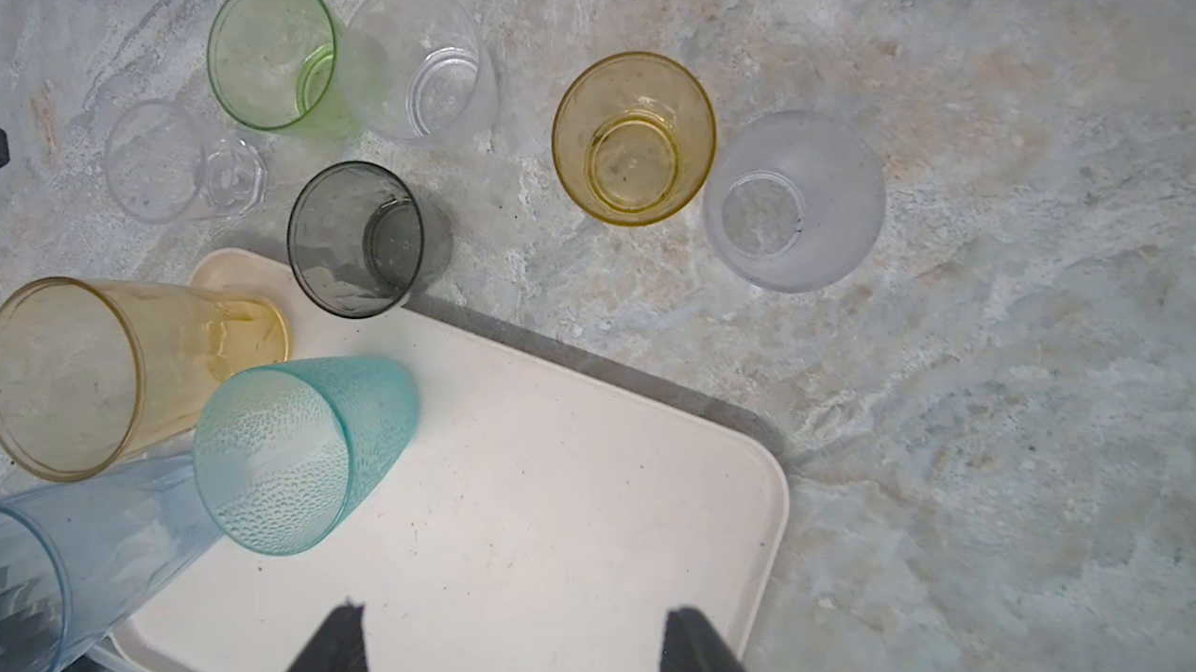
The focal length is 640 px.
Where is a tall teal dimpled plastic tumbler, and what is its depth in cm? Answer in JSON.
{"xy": [308, 428], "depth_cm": 28.3}
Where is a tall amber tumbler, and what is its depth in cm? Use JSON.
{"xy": [106, 358], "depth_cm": 27.7}
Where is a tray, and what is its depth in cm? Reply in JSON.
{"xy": [566, 511], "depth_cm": 37.8}
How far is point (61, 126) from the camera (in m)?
0.450
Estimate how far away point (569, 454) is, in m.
0.378
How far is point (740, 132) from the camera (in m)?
0.361
